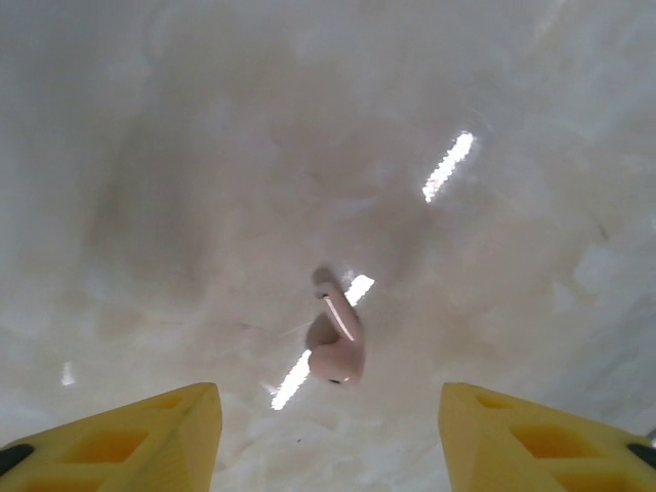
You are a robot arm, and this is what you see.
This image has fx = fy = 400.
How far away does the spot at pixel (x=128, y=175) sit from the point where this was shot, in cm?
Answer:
9.4 centimeters
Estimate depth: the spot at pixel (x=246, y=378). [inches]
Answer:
4.9 inches
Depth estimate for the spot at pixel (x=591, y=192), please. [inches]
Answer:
4.2 inches
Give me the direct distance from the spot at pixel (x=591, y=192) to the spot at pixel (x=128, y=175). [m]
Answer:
0.118 meters
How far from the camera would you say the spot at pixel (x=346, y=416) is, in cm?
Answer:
13.4 centimeters
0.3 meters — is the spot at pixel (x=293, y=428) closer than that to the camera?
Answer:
yes
